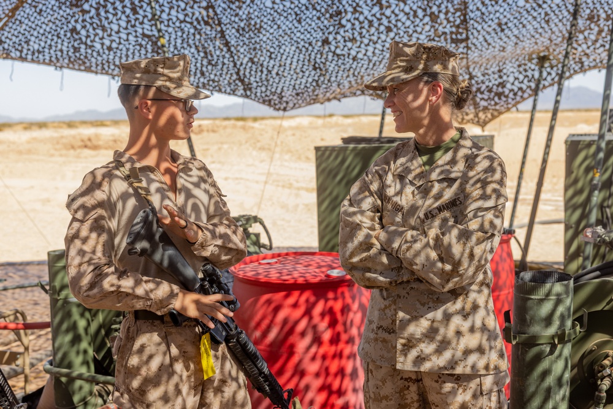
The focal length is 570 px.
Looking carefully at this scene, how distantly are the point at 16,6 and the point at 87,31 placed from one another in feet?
2.31

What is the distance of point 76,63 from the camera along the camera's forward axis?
17.5 feet

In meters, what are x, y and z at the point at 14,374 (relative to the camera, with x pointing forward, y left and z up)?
(3.63, 1.86, -1.09)

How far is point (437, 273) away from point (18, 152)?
105 ft

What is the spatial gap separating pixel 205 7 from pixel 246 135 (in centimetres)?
2795

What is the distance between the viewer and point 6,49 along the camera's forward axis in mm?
5281

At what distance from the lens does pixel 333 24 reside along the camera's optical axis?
5391 millimetres

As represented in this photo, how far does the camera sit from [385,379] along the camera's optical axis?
1.94m

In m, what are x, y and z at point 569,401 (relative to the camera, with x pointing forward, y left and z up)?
(2.53, -1.17, -0.87)

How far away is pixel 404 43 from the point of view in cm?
201

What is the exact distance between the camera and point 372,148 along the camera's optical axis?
496cm

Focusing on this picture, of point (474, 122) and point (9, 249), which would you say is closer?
point (474, 122)

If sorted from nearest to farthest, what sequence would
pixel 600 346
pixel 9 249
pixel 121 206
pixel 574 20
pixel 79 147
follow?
pixel 121 206 < pixel 600 346 < pixel 574 20 < pixel 9 249 < pixel 79 147

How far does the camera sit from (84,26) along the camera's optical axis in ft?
16.5

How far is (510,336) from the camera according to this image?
2184 mm

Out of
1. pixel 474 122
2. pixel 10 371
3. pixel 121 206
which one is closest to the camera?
pixel 121 206

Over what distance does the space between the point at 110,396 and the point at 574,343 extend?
103 inches

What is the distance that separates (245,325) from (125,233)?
3.52 ft

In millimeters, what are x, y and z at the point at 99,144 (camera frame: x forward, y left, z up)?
(30984, 11245, 3265)

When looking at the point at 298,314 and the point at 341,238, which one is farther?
the point at 298,314

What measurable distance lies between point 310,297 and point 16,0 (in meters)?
4.22

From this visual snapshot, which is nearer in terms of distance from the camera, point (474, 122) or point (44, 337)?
point (44, 337)

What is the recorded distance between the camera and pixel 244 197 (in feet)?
61.7
